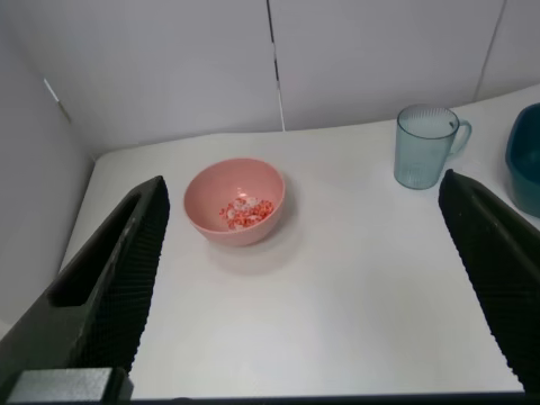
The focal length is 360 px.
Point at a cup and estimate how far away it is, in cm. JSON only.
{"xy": [429, 141], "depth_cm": 49.0}
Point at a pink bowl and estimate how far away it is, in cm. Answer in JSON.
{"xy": [239, 178], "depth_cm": 58.5}
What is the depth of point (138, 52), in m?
0.62
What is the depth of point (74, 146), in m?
0.69
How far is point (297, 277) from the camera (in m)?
0.50
